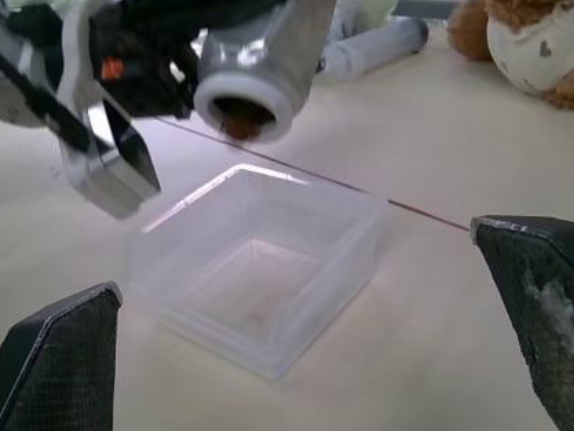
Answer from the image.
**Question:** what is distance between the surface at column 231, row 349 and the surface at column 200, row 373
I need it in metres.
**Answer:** They're about 0.020 metres apart.

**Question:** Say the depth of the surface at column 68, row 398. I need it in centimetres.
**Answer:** I'd estimate 7.2 centimetres.

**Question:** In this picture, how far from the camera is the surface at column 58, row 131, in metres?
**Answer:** Close to 0.234 metres.

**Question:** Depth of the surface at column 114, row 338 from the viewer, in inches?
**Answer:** The depth is 3.7 inches.

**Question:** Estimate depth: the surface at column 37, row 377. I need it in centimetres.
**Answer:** About 6.6 centimetres.

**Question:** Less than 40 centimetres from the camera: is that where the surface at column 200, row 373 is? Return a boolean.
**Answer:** true

